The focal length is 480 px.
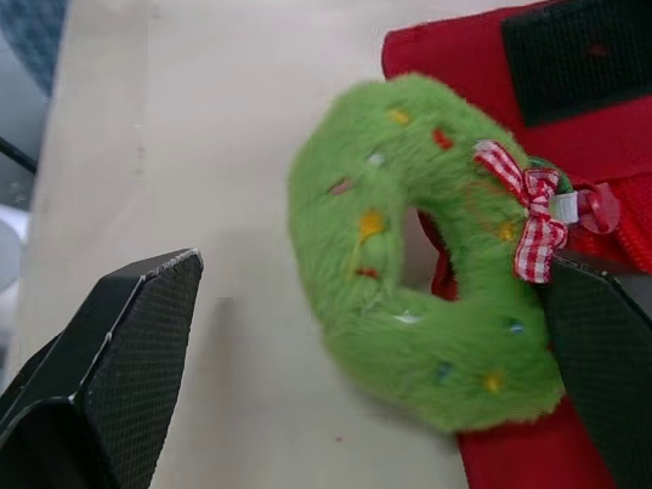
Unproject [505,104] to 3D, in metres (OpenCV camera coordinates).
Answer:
(0.045, -0.036, 0.121)

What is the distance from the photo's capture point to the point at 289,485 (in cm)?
9.6

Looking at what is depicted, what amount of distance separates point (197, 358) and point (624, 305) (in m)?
0.09

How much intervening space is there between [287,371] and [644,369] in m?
0.07

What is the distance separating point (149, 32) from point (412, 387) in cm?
16.0

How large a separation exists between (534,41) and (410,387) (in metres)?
0.09

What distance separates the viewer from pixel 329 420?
102 mm

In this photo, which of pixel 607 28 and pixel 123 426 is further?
pixel 607 28

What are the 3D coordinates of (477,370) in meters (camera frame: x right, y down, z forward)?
(0.030, 0.025, 0.094)

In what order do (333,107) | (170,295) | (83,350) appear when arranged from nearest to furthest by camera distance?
(83,350)
(170,295)
(333,107)

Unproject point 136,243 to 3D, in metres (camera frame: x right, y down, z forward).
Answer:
(-0.052, 0.000, 0.127)

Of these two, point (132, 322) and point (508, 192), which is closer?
point (132, 322)

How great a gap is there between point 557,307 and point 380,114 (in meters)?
0.05

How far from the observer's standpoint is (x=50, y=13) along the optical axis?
0.64 meters

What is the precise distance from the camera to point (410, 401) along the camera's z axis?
0.10 m

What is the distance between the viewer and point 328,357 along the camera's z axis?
10.6 cm

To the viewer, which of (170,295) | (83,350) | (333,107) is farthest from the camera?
(333,107)

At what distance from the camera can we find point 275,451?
0.10 m

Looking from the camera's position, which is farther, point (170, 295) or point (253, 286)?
point (253, 286)

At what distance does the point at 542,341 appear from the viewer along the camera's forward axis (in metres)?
0.10

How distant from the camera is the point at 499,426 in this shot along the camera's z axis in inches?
3.83

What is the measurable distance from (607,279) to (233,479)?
0.259ft

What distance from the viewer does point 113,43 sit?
17.4 cm
